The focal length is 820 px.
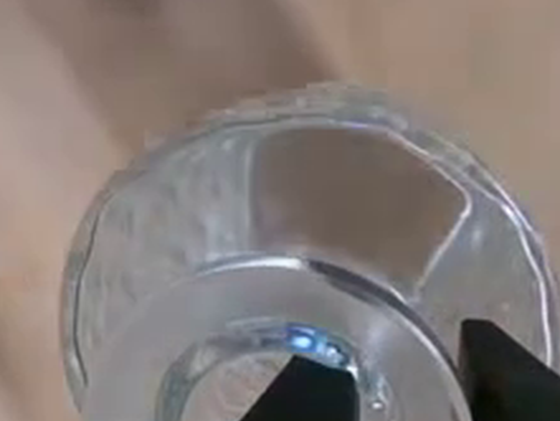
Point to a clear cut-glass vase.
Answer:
[307, 323]

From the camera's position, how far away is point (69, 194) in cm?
27.8

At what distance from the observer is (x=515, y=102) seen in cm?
22.7

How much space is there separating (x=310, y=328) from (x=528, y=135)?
5.87 inches

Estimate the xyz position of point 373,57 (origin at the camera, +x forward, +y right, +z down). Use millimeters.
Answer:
(226, 26, -42)

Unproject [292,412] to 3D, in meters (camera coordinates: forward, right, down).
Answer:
(0.079, 0.001, 0.019)

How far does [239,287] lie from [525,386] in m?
0.037

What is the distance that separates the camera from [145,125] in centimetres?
27.4

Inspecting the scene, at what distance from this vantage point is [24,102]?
274 millimetres

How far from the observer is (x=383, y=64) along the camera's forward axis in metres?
0.226

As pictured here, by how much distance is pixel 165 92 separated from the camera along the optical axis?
0.895ft

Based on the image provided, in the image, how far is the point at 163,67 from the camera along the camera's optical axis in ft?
0.891

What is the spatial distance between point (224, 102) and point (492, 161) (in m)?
0.092

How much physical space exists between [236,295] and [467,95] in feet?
0.473

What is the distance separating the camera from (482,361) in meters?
0.092
